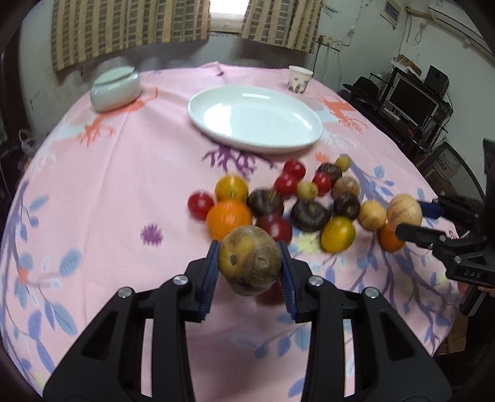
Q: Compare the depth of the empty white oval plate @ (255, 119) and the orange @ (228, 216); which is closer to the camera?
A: orange
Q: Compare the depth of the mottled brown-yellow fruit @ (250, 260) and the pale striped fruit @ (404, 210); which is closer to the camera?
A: mottled brown-yellow fruit
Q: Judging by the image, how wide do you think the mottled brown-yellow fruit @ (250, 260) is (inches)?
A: 1.4
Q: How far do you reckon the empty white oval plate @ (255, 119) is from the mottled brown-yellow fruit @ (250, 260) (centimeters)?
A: 31.0
